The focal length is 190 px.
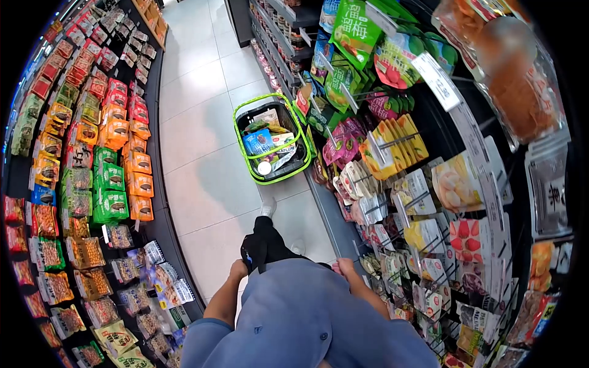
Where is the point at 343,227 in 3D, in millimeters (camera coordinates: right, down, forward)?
(349, 306, 1294)

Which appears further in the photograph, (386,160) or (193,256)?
(193,256)

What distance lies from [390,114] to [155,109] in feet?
6.650

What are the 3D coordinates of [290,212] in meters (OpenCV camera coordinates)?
(-0.029, 0.209, 1.384)

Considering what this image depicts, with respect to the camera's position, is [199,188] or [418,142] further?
[199,188]

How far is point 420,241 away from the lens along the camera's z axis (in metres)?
0.595

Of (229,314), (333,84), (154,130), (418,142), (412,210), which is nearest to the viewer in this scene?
(229,314)

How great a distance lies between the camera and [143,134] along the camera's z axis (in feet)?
4.108

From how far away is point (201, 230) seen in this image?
137.1cm

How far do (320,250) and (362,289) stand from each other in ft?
3.063

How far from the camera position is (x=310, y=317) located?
0.232 metres

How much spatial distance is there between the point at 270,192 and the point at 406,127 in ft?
3.541

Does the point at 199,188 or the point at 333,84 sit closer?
the point at 333,84

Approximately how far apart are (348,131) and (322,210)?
25.13 inches

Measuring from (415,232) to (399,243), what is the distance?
397 millimetres

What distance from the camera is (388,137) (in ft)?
1.814

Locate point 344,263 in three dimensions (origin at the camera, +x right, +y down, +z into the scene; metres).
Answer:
(0.198, 0.313, 0.687)

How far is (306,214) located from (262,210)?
327 mm

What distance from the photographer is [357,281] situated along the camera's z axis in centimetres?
53.7

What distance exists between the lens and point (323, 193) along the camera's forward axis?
1.315 meters

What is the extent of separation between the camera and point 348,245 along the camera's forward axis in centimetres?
127.2

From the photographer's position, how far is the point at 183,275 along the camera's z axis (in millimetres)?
1177

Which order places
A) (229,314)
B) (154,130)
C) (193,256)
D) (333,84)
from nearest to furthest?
(229,314), (333,84), (193,256), (154,130)
